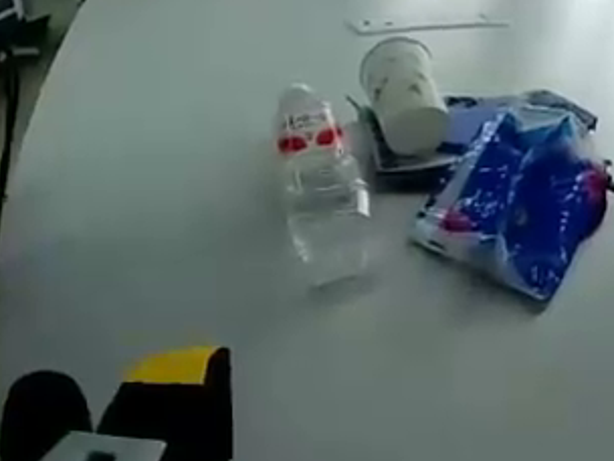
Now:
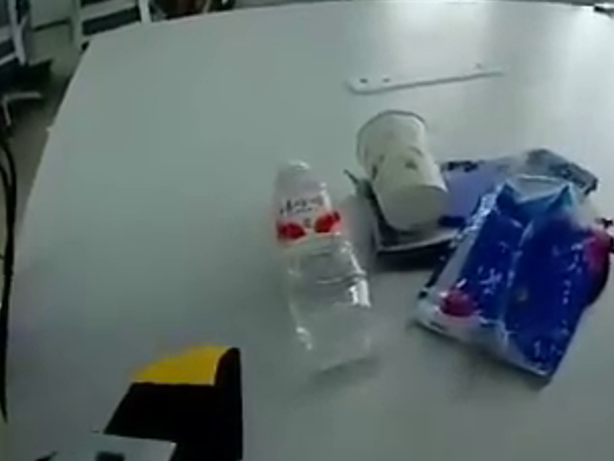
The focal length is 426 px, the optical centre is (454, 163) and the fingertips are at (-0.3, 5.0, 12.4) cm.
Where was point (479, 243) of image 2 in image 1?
[479, 168]
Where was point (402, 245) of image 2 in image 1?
[402, 167]
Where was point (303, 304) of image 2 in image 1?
[302, 216]
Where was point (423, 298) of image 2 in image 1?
[421, 217]
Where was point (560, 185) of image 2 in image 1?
[561, 115]
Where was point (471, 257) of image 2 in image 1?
[470, 180]
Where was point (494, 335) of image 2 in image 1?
[493, 253]
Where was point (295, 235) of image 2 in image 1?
[297, 147]
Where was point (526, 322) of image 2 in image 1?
[524, 246]
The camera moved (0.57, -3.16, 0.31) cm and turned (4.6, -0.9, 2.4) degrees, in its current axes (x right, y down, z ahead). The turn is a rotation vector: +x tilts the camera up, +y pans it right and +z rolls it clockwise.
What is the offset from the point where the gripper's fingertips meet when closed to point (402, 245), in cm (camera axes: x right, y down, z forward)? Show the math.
Same point in image 1: (402, 167)
Lens distortion: small
Without the rotation = (402, 167) rotated by (-4.6, 0.9, -2.4) degrees = (410, 203)
Disparity in y = 203 - 245 = -42 px
Pixels from centre = 203 - 163 = 40 px
Depth = (focal length × move down - pixels from centre × move ahead) / disparity = (426 × (-3.16) - 40 × 0.31) / (-42) = (-1346.16 - 12.4) / (-42) = -1358.56 / (-42) = 32.3 cm
Right of the camera = (x - centre x) × depth / focal length = (402 - 454) × 32.3 / 426 = -3.9 cm
Down from the camera = (y - centre y) × depth / focal length = (245 - 163) × 32.3 / 426 = 6.2 cm
Offset = (right, down, depth) - fingertips = (-3.9, 6.2, 32.3) - (-0.3, 5.0, 12.4) = (-3.6, 1.2, 19.9) cm
Between the fingers? no
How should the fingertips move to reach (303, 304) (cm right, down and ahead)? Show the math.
Same point in image 1: (302, 216)
Lens distortion: too large to triangulate
Depth ≈ 23.9 cm
Right of the camera ≈ -9.2 cm
Down from the camera ≈ 8.6 cm
Offset = (right, down, depth) - fingertips = (-9.2, 8.6, 23.9) - (-0.3, 5.0, 12.4) = (-8.9, 3.6, 11.5) cm
Between the fingers? no
